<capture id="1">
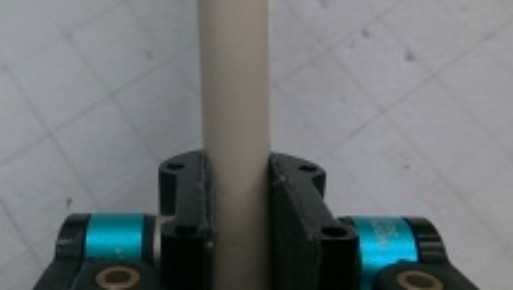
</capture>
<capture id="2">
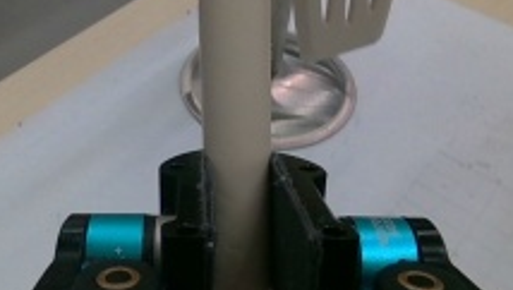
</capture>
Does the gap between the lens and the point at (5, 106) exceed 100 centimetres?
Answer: Nope
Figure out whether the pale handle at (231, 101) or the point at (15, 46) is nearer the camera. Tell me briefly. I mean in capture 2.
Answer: That would be the pale handle at (231, 101).
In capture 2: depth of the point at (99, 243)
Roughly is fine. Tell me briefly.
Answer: Roughly 8 centimetres.
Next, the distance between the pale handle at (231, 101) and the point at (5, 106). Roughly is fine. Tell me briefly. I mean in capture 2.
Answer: approx 40 centimetres
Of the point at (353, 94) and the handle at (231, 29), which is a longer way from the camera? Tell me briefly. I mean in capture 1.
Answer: The more distant is the point at (353, 94).
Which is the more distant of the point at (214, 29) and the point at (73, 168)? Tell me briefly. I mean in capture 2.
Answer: That's the point at (73, 168).
